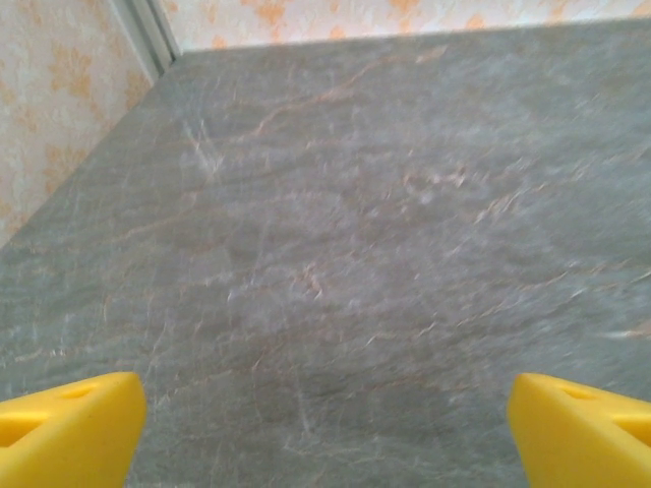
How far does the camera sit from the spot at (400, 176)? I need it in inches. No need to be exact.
10
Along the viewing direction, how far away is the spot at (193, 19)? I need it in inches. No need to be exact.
18
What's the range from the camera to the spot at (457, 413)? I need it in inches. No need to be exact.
6
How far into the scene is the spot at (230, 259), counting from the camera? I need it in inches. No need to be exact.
9
